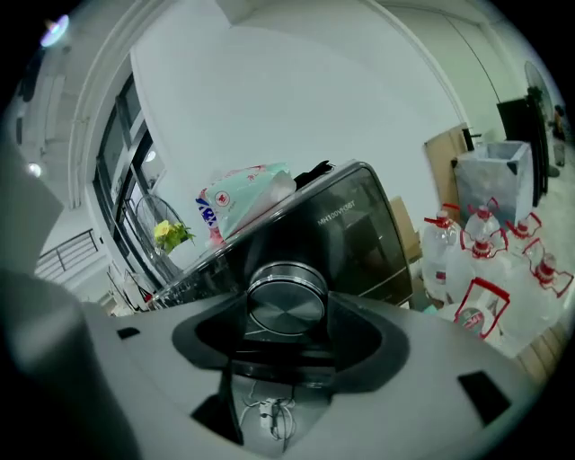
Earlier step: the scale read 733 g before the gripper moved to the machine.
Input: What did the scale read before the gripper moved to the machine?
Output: 733 g
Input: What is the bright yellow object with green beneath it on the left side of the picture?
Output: It is a yellow flower with green leaves.
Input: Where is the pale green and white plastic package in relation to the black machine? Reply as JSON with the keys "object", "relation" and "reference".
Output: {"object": "pale green and white plastic package", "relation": "on", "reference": "black machine"}
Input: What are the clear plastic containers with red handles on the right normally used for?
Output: Holding water or other liquids
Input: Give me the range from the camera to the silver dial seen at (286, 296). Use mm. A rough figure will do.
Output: 88 mm
